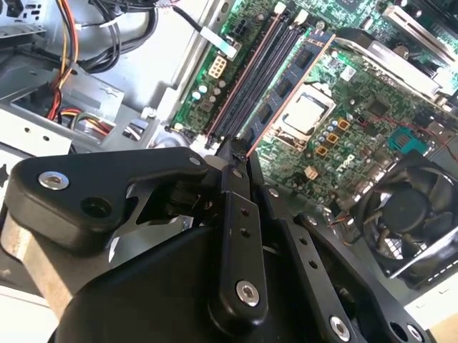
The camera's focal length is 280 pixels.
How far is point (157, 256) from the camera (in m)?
0.070
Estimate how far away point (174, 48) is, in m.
0.288
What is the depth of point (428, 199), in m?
0.239
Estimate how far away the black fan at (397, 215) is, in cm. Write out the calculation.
True span ≈ 9.1 cm
Opposite edges: (366, 238), (451, 177)
Span in pixels = sqrt((451 - 366)^2 + (238 - 177)^2) = 105 px
Distance = focal length * true span / span in pixels = 280 * 9.1 / 105 = 24.3 cm
